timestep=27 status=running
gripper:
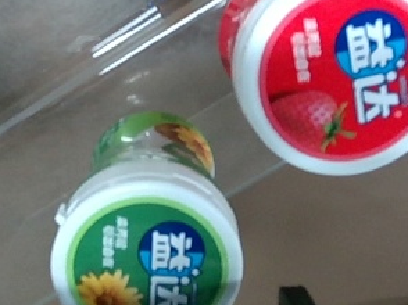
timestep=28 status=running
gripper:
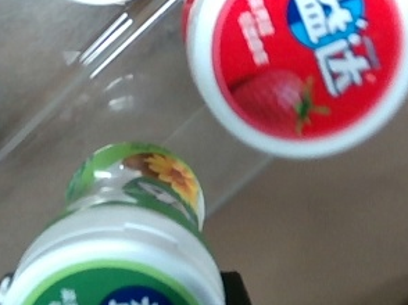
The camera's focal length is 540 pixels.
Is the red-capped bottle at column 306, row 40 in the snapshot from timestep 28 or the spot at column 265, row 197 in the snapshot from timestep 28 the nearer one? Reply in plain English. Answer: Going with the red-capped bottle at column 306, row 40 in the snapshot from timestep 28.
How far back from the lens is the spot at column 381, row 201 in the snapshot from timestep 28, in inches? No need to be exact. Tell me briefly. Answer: Maybe 16 in.
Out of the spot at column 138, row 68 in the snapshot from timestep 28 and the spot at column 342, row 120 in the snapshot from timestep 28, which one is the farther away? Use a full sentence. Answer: That's the spot at column 138, row 68 in the snapshot from timestep 28.
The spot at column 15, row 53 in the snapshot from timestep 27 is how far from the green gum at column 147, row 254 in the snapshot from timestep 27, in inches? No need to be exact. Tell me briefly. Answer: Close to 10 in.
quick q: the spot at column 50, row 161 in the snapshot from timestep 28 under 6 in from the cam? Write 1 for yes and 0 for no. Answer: 0
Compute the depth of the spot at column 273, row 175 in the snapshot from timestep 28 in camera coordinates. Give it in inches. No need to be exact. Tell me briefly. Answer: I'd say 15 in.
